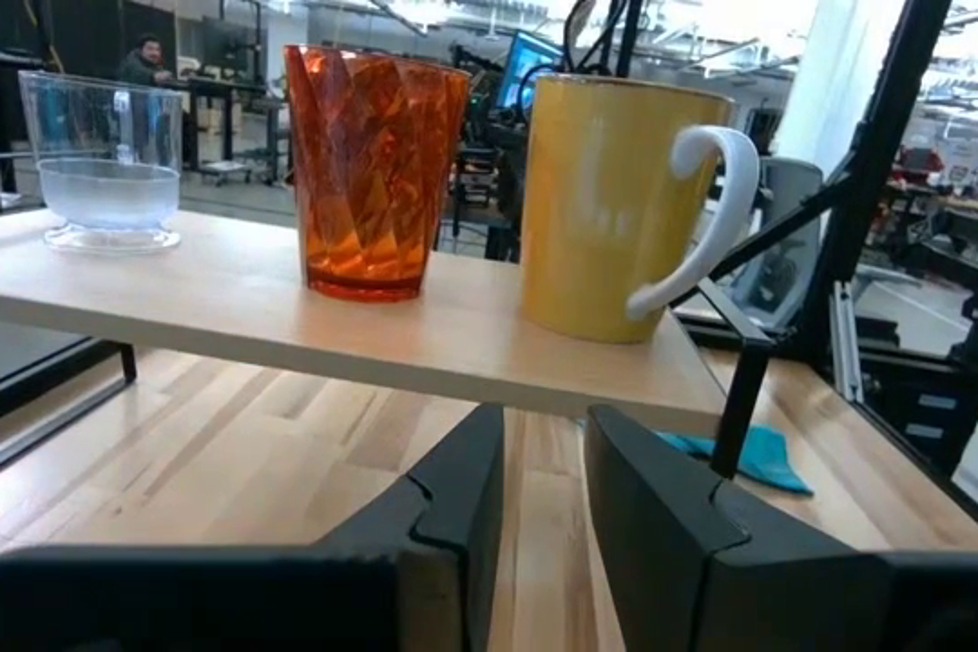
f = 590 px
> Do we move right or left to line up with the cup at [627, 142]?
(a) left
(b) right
b
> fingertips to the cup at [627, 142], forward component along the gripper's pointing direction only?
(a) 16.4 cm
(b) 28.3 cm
a
